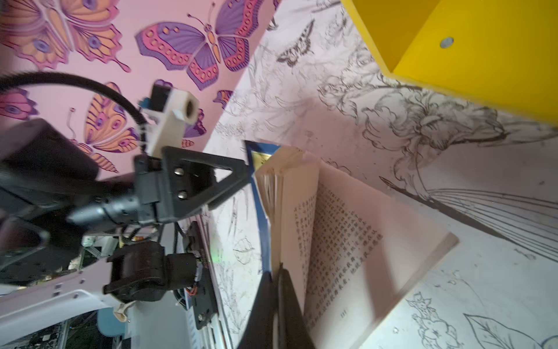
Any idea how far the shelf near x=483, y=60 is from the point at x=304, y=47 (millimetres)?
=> 241 millimetres.
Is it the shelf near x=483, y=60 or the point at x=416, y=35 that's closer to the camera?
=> The shelf near x=483, y=60.
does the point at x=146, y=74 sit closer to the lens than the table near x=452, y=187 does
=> No.
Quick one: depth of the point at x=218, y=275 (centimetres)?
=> 37.9 centimetres.
